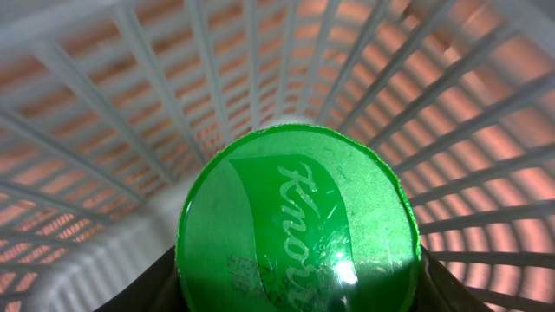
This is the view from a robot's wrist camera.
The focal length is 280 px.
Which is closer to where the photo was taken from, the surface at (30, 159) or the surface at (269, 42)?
the surface at (30, 159)
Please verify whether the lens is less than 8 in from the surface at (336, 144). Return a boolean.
true
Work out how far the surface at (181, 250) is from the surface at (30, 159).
6.0 in
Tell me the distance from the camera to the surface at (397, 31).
7.6 in
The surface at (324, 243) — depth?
2.8 in
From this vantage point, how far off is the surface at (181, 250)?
2.8 in
